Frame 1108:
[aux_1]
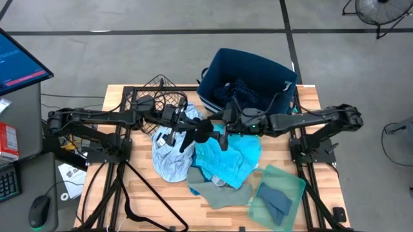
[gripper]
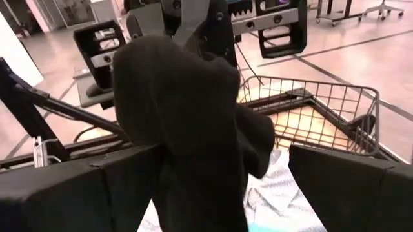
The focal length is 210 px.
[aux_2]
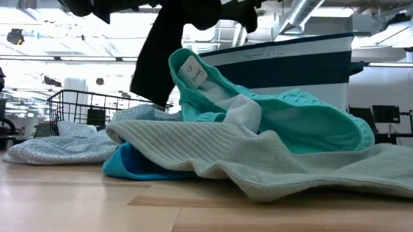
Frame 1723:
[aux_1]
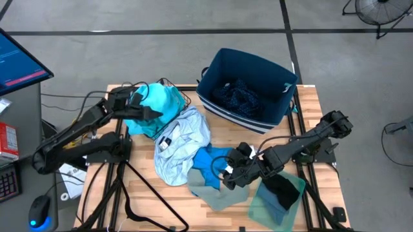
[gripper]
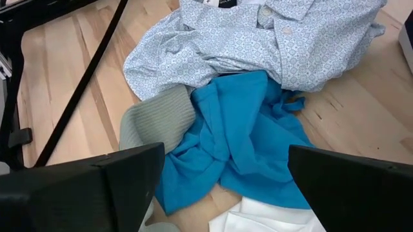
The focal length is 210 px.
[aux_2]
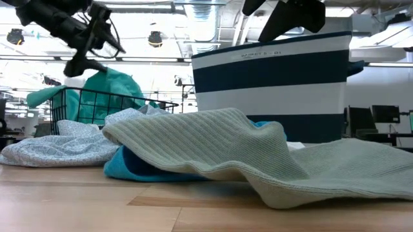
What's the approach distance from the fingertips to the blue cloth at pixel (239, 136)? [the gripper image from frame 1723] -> I'd say 0.119 m.
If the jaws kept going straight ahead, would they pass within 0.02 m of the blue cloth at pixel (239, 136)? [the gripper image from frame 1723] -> No.
